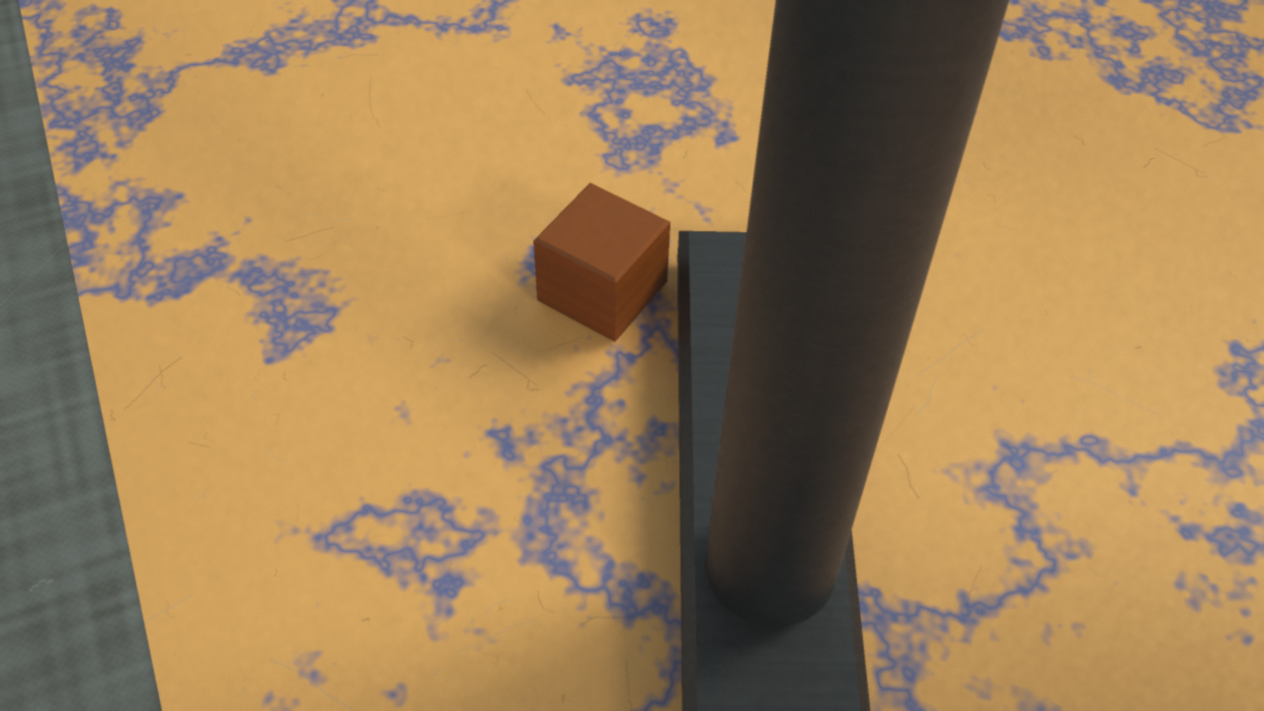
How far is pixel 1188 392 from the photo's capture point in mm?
262

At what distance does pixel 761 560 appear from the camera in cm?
19.9

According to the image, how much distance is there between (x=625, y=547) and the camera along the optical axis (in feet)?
0.78

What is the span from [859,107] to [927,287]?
0.16 metres

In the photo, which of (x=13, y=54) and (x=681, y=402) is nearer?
(x=681, y=402)

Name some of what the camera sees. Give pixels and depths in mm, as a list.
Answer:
- block (601,261): 254 mm

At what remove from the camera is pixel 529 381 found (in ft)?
0.85

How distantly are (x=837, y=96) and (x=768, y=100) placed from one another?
0.039ft

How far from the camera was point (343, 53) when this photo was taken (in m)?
0.32

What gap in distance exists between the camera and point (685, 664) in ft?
0.70

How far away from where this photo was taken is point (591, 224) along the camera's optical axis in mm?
260

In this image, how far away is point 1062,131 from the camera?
1.011 ft

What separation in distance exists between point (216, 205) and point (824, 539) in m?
0.17

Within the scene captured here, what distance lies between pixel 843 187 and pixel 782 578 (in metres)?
0.09

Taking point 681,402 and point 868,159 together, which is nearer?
point 868,159

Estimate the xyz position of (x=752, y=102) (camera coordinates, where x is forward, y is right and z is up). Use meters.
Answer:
(0.313, 0.029, 0.061)

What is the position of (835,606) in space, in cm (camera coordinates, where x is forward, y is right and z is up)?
(21.8, 3.4, -4.2)

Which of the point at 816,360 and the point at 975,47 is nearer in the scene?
the point at 975,47
